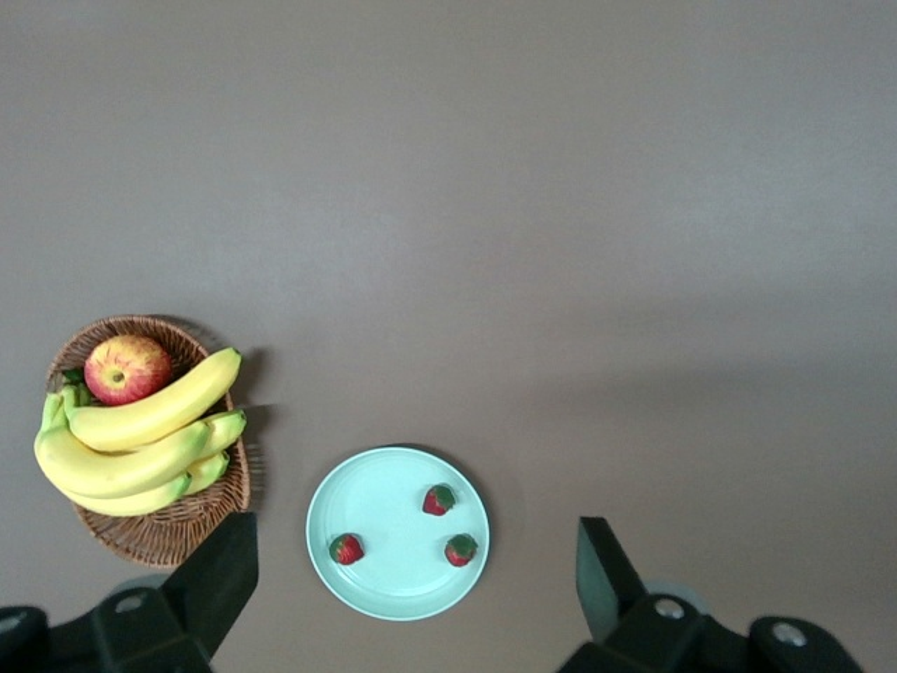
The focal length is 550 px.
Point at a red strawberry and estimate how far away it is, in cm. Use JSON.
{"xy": [346, 550], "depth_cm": 59.0}
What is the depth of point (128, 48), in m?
0.556
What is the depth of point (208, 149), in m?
0.566
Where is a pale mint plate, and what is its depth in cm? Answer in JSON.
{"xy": [402, 581], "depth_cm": 61.1}
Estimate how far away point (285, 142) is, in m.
0.561
